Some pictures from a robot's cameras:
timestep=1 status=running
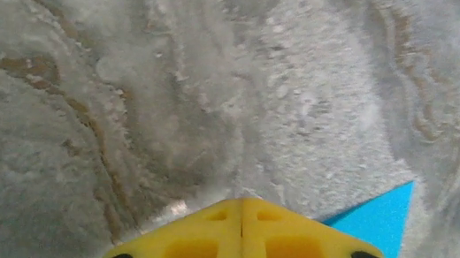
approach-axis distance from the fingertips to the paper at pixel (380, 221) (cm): 5.0
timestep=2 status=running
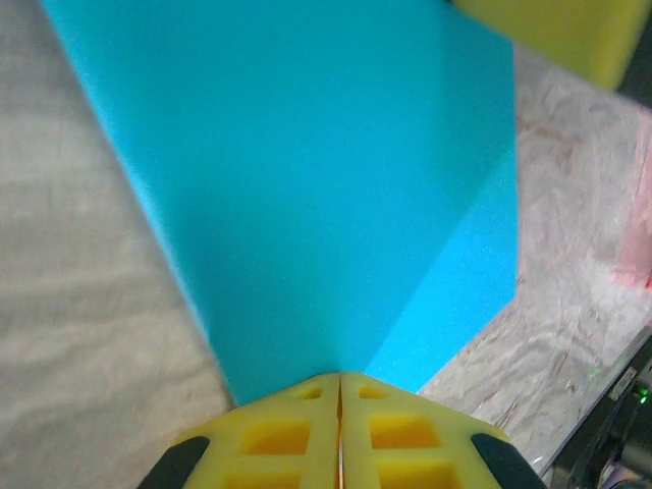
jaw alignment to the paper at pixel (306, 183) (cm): 0.6 left and 5.0 up
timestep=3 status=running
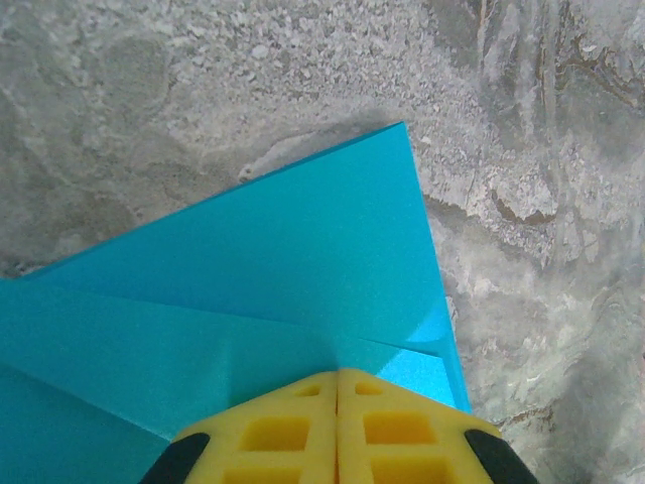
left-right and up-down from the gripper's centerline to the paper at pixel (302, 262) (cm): 0.7 left and 3.1 up
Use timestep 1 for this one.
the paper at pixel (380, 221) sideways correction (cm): 6.7 right
